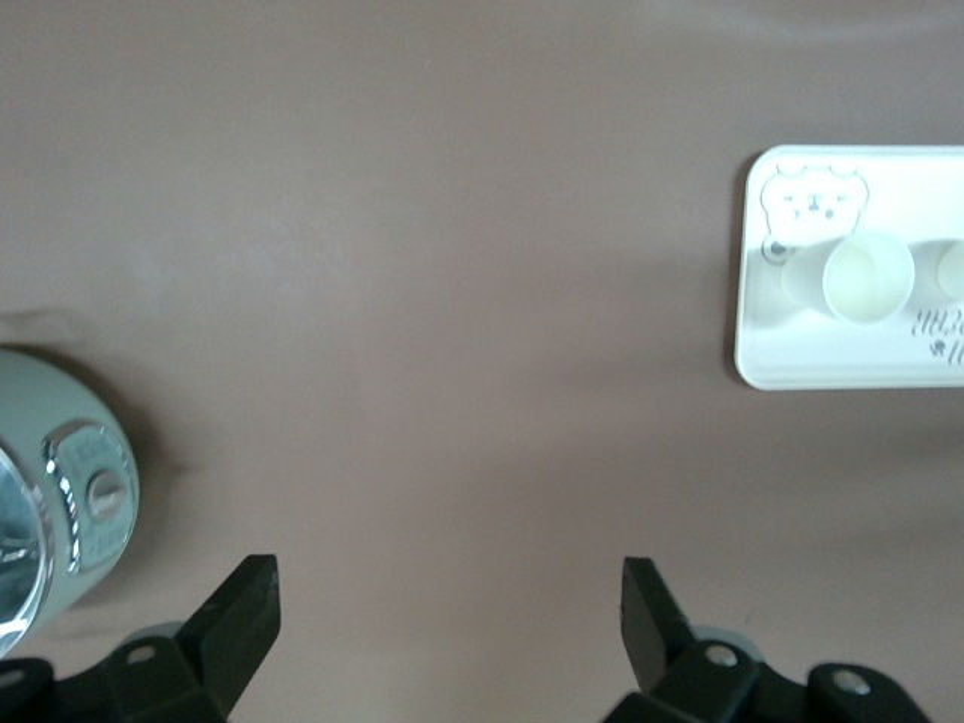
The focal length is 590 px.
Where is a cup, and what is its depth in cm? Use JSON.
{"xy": [866, 279], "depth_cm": 48.3}
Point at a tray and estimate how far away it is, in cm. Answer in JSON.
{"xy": [844, 354], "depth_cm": 56.0}
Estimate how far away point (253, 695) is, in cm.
60.0
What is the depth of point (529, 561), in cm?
58.6
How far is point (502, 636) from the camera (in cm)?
59.9
